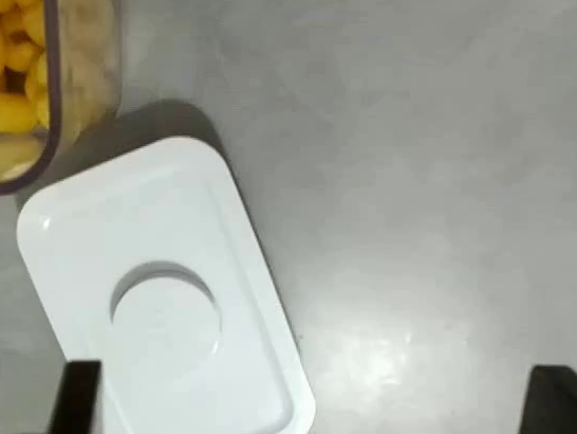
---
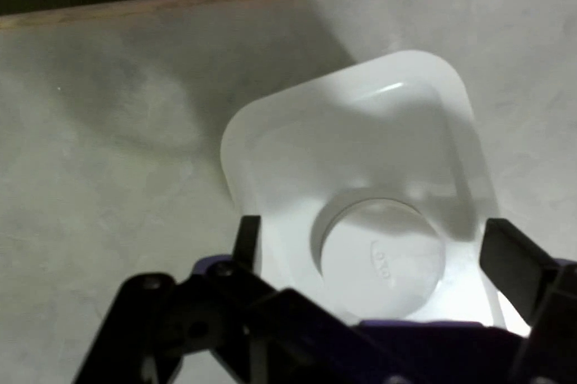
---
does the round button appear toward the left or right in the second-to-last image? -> left
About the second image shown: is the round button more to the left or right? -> right
